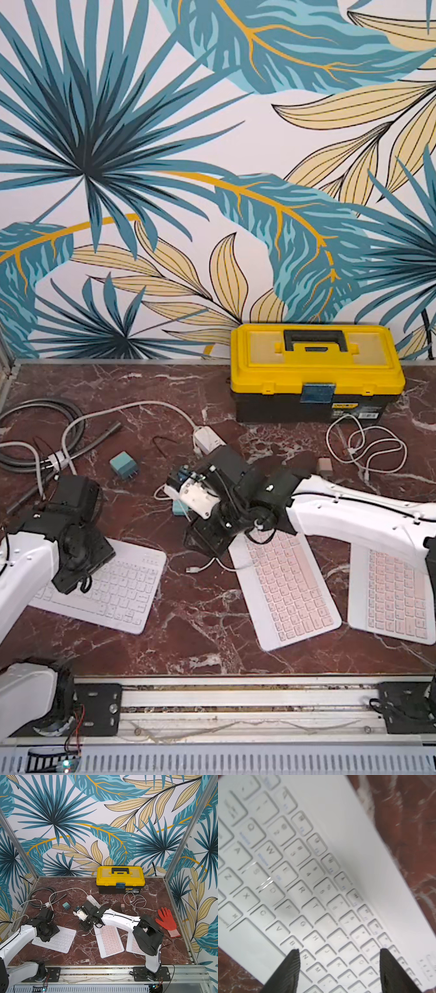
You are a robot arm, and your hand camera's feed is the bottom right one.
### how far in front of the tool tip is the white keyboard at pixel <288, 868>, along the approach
3.5 centimeters

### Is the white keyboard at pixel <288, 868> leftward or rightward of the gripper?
left

